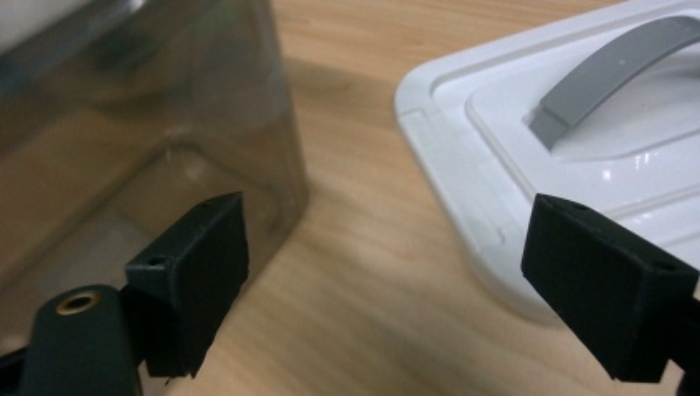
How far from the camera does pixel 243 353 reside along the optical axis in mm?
152

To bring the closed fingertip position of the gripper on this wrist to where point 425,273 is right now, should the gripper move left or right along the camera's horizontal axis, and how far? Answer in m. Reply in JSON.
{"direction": "right", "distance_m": 0.025}

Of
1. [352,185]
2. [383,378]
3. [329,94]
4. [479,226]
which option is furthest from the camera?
[329,94]

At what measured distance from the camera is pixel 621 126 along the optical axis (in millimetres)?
185

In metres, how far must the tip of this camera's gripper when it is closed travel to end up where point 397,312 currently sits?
0.061

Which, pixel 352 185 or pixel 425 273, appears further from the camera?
pixel 352 185

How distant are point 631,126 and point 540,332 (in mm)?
123

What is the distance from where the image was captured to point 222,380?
147mm

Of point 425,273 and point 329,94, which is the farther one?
point 329,94

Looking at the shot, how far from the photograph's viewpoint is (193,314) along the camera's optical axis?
6.6 centimetres

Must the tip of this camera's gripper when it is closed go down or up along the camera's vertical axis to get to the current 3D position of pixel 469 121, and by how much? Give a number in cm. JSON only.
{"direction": "up", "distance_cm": 5.0}

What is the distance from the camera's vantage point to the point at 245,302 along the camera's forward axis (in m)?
0.165

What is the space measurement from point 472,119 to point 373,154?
0.196 ft

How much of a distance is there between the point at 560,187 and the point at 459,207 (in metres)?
0.051

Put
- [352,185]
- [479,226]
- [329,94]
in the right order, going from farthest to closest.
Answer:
[329,94] → [352,185] → [479,226]

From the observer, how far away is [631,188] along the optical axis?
0.560ft

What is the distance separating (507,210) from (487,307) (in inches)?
1.77

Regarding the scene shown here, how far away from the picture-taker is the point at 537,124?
0.186 meters

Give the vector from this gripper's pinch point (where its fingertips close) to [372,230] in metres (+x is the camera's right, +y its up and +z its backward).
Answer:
(0.002, -0.010, -0.066)

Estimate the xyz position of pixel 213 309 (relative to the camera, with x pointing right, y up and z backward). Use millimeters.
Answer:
(-28, -23, -73)

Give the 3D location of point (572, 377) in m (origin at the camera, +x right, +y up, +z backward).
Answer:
(0.082, -0.067, -0.132)

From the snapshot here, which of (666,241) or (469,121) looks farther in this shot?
(469,121)

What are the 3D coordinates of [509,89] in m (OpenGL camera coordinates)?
(0.095, 0.064, -0.213)

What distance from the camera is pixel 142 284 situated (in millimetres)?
61

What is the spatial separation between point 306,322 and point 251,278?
35mm

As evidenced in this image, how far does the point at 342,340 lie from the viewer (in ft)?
0.492

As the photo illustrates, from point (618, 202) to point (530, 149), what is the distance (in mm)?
46
